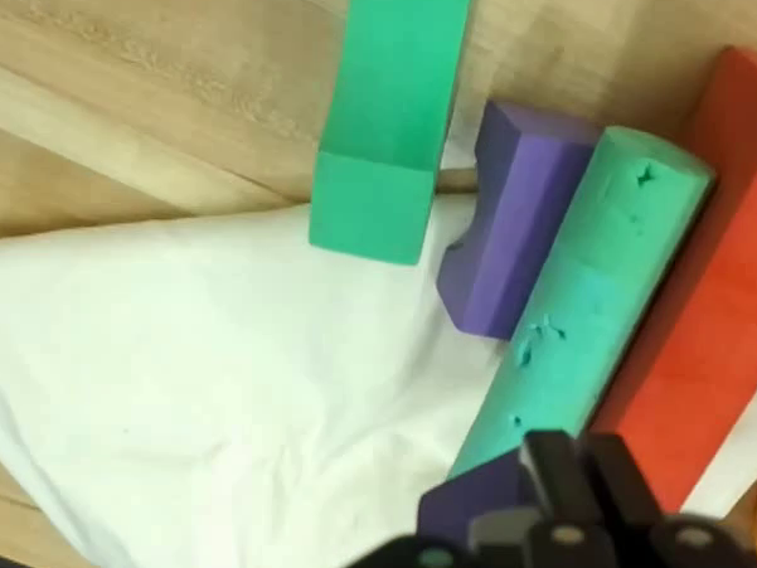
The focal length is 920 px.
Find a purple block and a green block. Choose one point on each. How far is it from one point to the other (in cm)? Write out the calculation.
Purple block: at (533, 146), depth: about 30.0 cm
Green block: at (382, 144), depth: about 28.3 cm
Difference across the image: about 4.9 cm
Depth difference = 30.0 - 28.3 = 1.7 cm
Straight-line distance = sqrt(difference across the image^2 + depth difference^2) = sqrt(4.9^2 + 1.7^2) = 5.2 cm
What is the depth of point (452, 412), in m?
0.41
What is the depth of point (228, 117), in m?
0.36
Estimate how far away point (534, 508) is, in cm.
14.8
